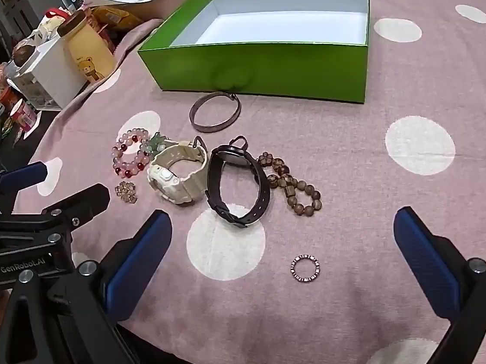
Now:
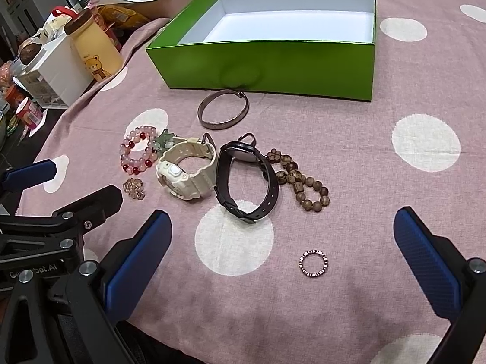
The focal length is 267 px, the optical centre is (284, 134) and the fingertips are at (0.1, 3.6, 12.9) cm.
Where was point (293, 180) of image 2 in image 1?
[284, 183]
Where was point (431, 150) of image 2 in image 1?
[425, 152]
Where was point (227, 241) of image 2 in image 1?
[218, 246]
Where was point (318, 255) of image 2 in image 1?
[310, 259]
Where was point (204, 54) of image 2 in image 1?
[196, 56]
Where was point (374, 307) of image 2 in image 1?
[366, 312]
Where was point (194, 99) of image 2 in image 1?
[186, 101]
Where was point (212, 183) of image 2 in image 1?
[203, 187]
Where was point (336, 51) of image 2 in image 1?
[328, 52]
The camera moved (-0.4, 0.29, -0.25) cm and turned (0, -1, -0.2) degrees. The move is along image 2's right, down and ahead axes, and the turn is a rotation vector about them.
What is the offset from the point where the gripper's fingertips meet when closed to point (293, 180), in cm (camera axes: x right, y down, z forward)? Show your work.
In image 1: (284, 183)
Lens distortion: small
With the camera's turn undone = (284, 183) rotated by (0, 1, 0.2) degrees = (288, 183)
Parallax in x = 288 - 293 = -5 px, too small to triangulate
Depth ≈ 22.2 cm
Right of the camera = (x - centre x) × depth / focal length = (293 - 284) × 22.2 / 267 = 0.7 cm
Down from the camera = (y - centre y) × depth / focal length = (180 - 134) × 22.2 / 267 = 3.8 cm
From the fingertips = (right, down, depth) - fingertips = (0.7, 3.8, 22.2) - (0.1, 3.6, 12.9) = (0.6, 0.2, 9.3) cm
Between the fingers? no
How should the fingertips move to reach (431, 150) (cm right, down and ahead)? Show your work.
In image 1: (425, 152)
Lens distortion: too large to triangulate
Depth ≈ 22.6 cm
Right of the camera ≈ 14.1 cm
Down from the camera ≈ 1.5 cm
From the fingertips = (right, down, depth) - fingertips = (14.1, 1.5, 22.6) - (0.1, 3.6, 12.9) = (14.0, -2.1, 9.7) cm
Between the fingers? no
